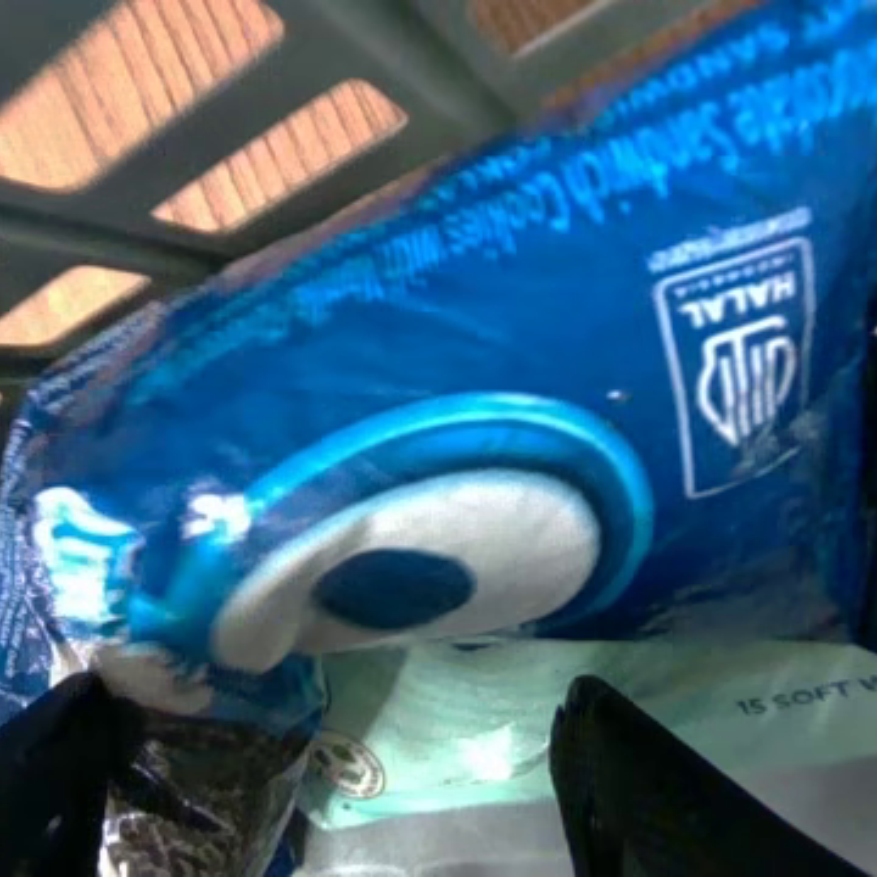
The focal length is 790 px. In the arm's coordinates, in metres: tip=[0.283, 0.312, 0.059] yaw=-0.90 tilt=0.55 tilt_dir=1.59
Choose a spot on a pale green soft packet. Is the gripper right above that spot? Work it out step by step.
Pale green soft packet: at (432, 741)
Going straight down, the gripper lands at: (318, 719)
Offset right in the image ≈ 0.010 m
Offset up in the image ≈ -0.007 m
Image right, in the arm's axes = (cos(yaw), sin(yaw)) = (cos(-0.90), sin(-0.90)) = (0.622, -0.783)
Image up, in the arm's axes = (-sin(yaw), cos(yaw)) = (0.783, 0.622)
Move = offset right · image right + offset up · image up = 0.010 · (0.622, -0.783) + (-0.007) · (0.783, 0.622) = (0.001, -0.012) m
Goal = tip + move = (0.283, 0.312) + (0.001, -0.012) = (0.284, 0.300) m
Distance to move = √(0.001² + (-0.012)²) = 0.012 m
Lined up (within 0.02 m)? 0.012 < 0.02, so yes
